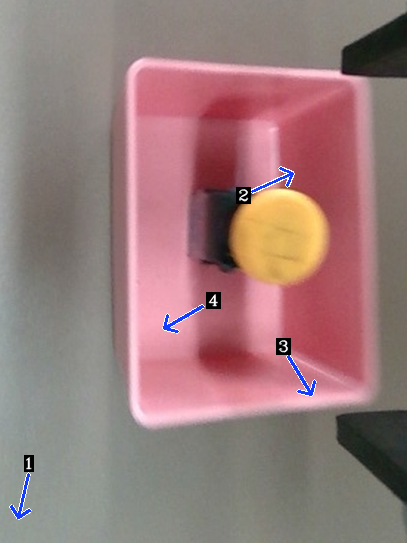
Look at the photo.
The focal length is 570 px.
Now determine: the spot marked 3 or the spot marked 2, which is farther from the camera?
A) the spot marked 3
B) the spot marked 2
B) the spot marked 2
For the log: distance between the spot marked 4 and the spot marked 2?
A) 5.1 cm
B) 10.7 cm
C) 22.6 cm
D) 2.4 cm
B) 10.7 cm
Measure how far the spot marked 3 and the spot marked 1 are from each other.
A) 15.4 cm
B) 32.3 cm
A) 15.4 cm
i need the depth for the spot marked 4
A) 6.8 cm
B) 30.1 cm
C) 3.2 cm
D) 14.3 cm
B) 30.1 cm
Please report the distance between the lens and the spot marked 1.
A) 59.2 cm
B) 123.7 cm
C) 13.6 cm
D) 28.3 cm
D) 28.3 cm
